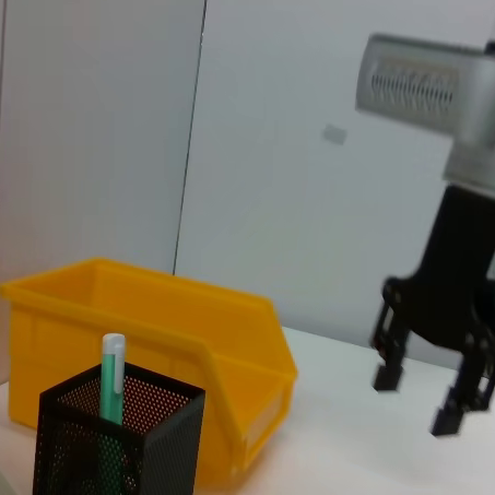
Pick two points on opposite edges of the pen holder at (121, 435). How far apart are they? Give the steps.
Actual size ≈ 9.6 cm
Opposite edges: (37, 428), (200, 428)
Size in pixels = 200 − 37 = 163 px
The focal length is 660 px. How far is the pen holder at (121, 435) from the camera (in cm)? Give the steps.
Depth = focal length × actual size / size in pixels = 660 × 9.6 / 163 = 38.9 cm
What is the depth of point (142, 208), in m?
0.840
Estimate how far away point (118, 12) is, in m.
0.695
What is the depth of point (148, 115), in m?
0.804
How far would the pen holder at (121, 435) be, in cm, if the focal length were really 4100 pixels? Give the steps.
Depth = focal length × actual size / size in pixels = 4100 × 9.6 / 163 = 241.5 cm
